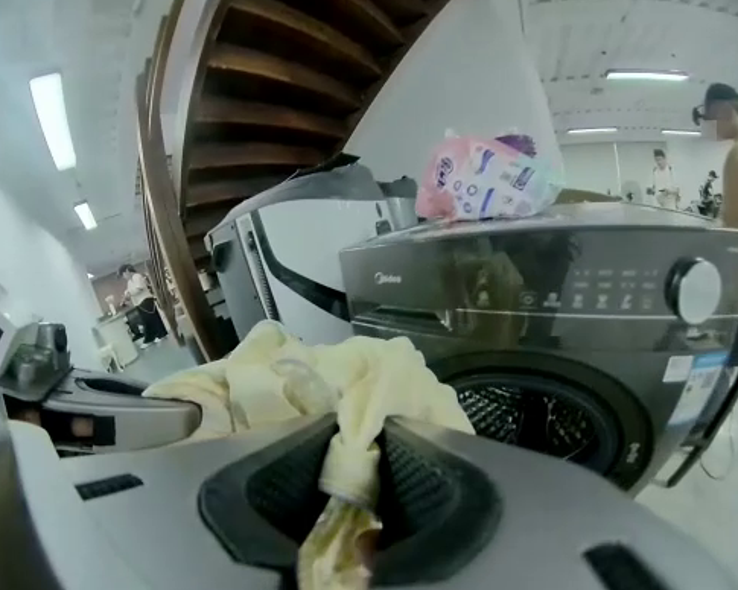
<question>Please report the distance between the lens and the surface at (x=428, y=310). Tell me briefly.</question>
<answer>310 millimeters or so.</answer>
<question>How far does the surface at (x=543, y=142) lie from the point of view of this shot? Tell me briefly.</question>
<answer>Roughly 1080 millimeters.</answer>
<question>Camera distance of the surface at (x=251, y=209)? Answer in a sentence.</question>
<answer>It's about 615 millimeters away.</answer>
